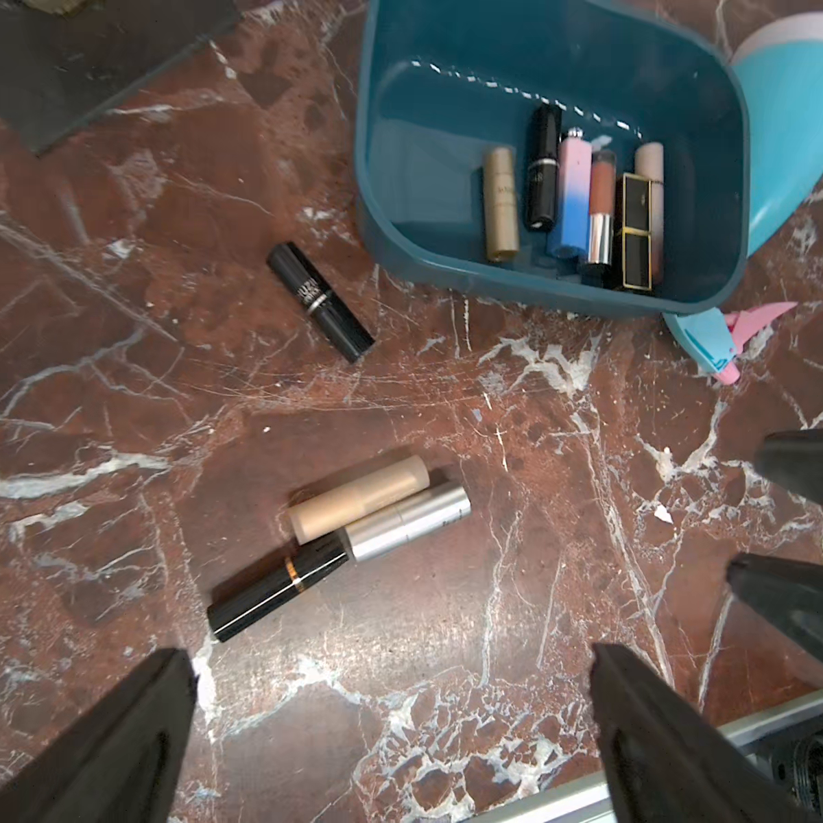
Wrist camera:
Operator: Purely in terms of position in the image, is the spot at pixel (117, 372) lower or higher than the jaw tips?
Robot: higher
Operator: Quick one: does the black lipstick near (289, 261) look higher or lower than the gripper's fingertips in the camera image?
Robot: higher
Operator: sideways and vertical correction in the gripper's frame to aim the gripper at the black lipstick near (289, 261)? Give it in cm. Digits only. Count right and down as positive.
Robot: (-5.7, -4.0)
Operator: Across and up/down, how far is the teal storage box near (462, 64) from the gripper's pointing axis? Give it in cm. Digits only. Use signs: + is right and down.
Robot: (4.9, -14.1)
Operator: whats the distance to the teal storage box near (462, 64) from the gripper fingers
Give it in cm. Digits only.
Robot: 34.0
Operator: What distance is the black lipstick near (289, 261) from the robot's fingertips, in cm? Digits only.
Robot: 21.9
